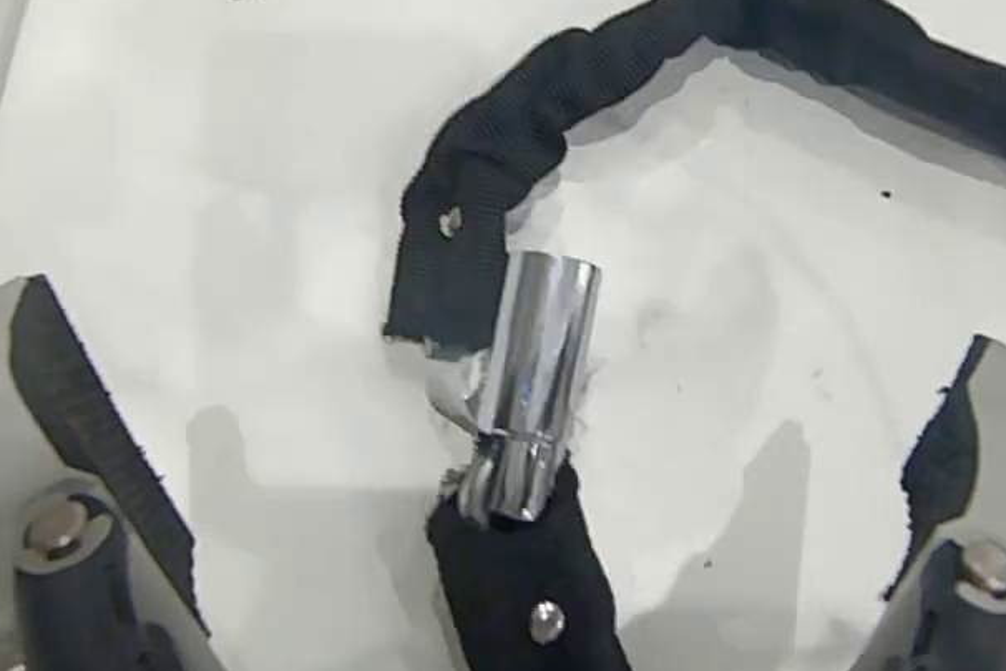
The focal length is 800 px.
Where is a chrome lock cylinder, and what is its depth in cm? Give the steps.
Position in the image: (538, 376)
Edges: (496, 518), (557, 256)
Size in pixels = √((557 - 496)² + (518 - 256)²) = 269 px
Physical size ≈ 4.9 cm
Depth = focal length × physical size / size in pixels = 800 × 4.9 / 269 = 14.6 cm
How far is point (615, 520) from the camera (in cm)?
17.0
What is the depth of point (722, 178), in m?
0.196
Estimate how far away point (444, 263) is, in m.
0.170
